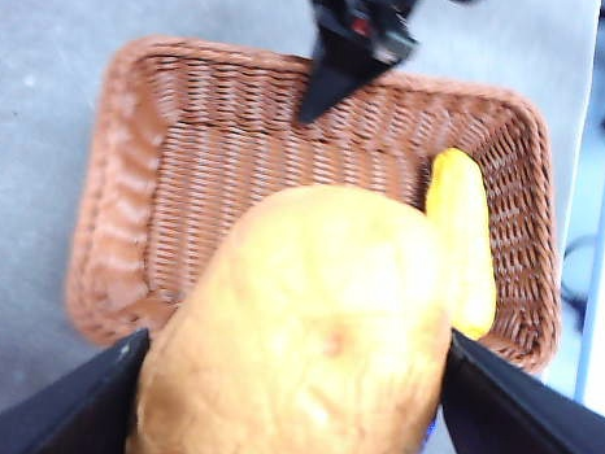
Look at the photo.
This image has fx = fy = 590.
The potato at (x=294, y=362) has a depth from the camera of 10 centimeters.
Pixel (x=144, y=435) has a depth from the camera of 10 centimeters.
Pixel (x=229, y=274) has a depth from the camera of 11 centimeters.
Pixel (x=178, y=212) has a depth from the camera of 46 centimeters.
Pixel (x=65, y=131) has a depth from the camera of 52 centimeters.
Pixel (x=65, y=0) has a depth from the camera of 61 centimeters.
